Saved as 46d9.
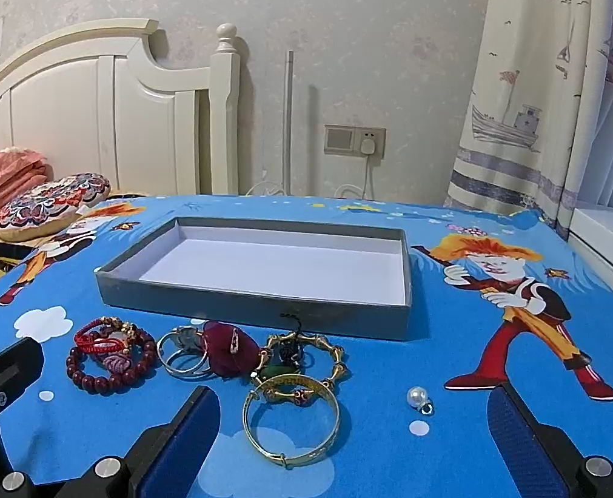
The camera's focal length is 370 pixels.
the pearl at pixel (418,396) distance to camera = 214 millimetres.
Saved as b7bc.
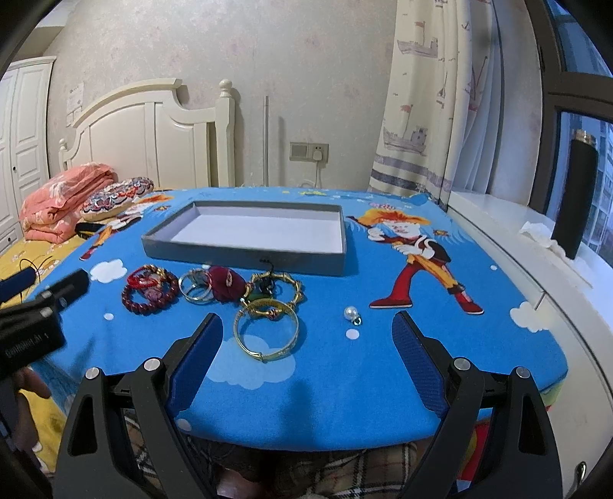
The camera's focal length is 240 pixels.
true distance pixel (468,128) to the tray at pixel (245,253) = 576 millimetres.
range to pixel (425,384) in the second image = 70 millimetres.
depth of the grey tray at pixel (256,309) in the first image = 294 millimetres.
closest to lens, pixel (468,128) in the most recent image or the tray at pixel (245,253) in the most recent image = The tray at pixel (245,253) in the most recent image.
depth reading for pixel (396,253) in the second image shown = 340 millimetres.
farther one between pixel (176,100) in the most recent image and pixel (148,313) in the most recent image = Pixel (176,100) in the most recent image.
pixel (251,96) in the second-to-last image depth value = 1055 millimetres.
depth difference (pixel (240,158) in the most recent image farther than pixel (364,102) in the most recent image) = 151 millimetres.
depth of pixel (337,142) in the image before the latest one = 1067 millimetres.
